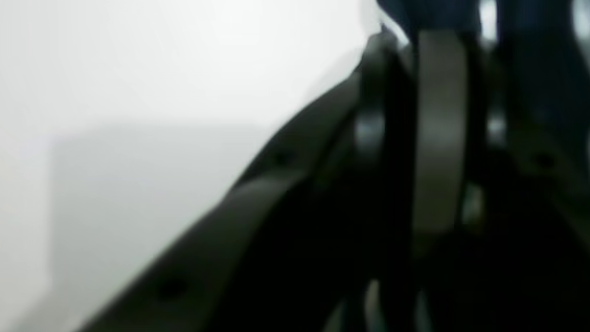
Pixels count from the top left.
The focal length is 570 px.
(1) need distance the spot at (14, 81) to the spot at (52, 328)
Use metres. Leave out the unit.
Solution: 0.059
(2) Identify the one closer to the camera: the spot at (517, 40) or the spot at (451, 104).
Solution: spot at (451, 104)
(3) Tell me if the spot at (278, 166) is farther away than the spot at (52, 328).
Solution: no
(4) How far into the scene is the spot at (14, 81), counting from the camera (metres)? Leave out the unit.
Solution: 0.145
(5) What depth would a depth sensor at the camera report for the spot at (89, 258) (metres)? Leave out the unit.
Solution: 0.151
(6) Now find how far the spot at (451, 104) is from the spot at (517, 40). Use metres. Leave out the unit.
Solution: 0.035
